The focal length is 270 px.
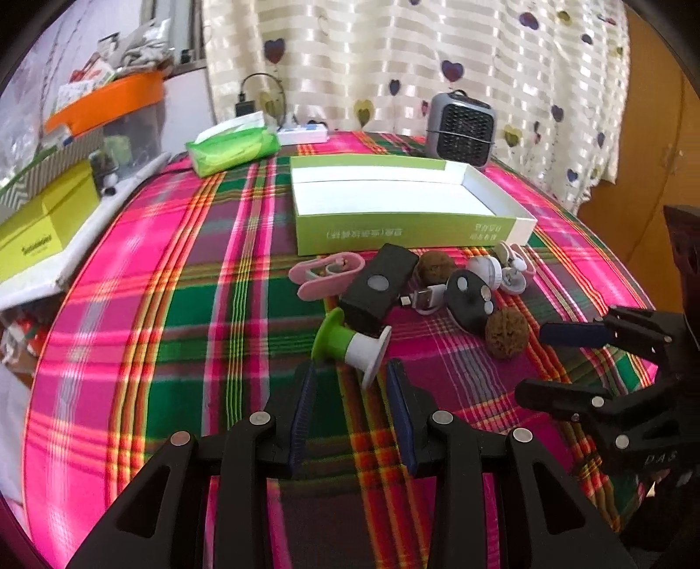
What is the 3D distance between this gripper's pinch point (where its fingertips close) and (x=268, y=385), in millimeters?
45

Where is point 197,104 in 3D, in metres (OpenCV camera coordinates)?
(-0.369, -0.465, 0.446)

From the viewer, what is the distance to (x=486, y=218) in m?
0.210

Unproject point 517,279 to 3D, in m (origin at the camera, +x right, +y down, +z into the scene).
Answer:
(0.132, -0.014, 0.183)

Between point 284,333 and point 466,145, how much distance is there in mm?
407

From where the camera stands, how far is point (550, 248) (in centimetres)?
25.9

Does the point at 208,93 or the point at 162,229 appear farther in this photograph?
the point at 208,93

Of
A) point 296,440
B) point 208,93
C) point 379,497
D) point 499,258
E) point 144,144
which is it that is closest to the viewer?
point 296,440

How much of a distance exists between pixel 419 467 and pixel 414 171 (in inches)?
13.16

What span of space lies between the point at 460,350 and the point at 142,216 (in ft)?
1.190

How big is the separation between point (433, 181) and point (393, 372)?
1.015 feet

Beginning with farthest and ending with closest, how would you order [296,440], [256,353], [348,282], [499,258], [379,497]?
1. [499,258]
2. [348,282]
3. [256,353]
4. [379,497]
5. [296,440]

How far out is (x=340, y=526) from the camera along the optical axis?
0.087 m

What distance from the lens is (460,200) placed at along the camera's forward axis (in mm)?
303

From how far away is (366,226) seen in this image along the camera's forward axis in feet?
0.638

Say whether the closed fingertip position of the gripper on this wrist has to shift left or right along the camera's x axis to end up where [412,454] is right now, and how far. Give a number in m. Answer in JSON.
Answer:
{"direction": "right", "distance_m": 0.019}

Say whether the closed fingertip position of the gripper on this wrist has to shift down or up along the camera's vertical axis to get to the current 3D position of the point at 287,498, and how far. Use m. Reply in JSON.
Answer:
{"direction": "down", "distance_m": 0.055}

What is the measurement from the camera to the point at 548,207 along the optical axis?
36.1 centimetres

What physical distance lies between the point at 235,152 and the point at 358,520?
429mm

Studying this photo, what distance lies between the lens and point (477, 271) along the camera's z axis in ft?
0.594

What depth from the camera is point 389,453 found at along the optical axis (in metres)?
0.113

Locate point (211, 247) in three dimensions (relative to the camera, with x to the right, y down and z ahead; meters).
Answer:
(-0.121, -0.044, 0.211)

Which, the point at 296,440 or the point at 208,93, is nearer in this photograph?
the point at 296,440

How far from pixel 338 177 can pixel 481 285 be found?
0.219 metres

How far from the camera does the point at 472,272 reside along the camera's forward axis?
0.556ft

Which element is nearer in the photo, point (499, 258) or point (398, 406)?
point (398, 406)

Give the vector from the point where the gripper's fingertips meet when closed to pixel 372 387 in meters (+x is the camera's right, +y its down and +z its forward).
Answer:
(0.012, 0.013, 0.007)
